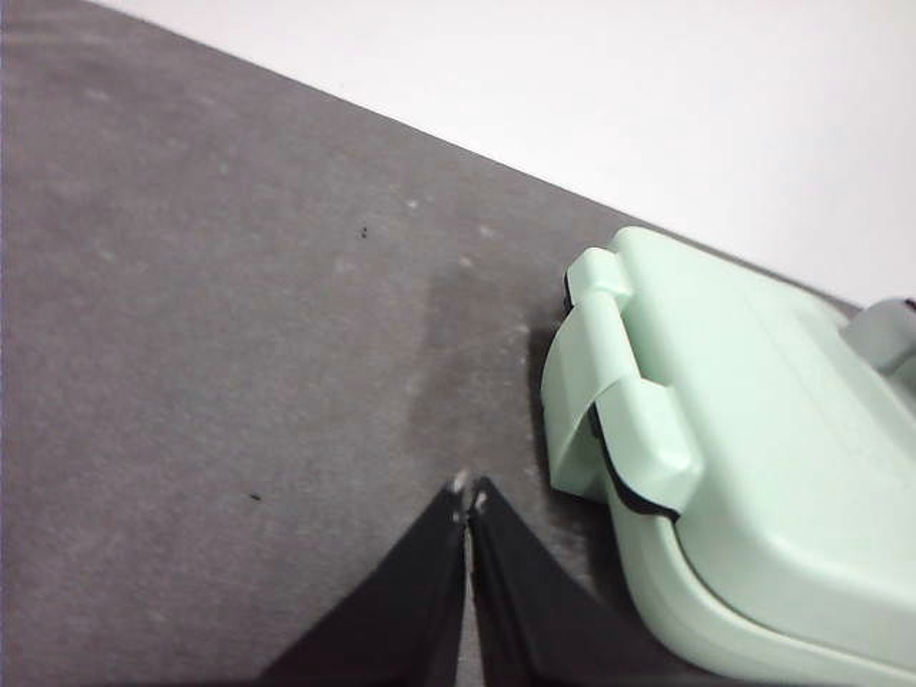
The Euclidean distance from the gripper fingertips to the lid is 18.1cm.
